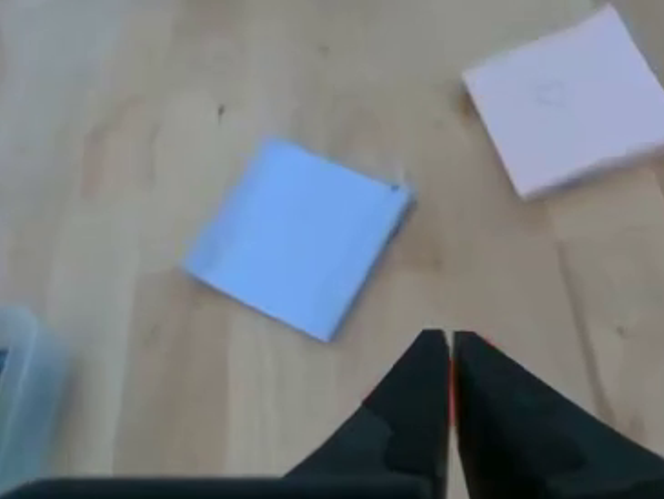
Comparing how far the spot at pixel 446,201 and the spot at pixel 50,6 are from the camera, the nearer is the spot at pixel 446,201.
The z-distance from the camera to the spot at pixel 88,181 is 32cm.
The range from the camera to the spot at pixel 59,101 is 36cm.
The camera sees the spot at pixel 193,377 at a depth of 25cm.
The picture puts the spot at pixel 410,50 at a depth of 30cm.
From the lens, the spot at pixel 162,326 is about 27cm away.
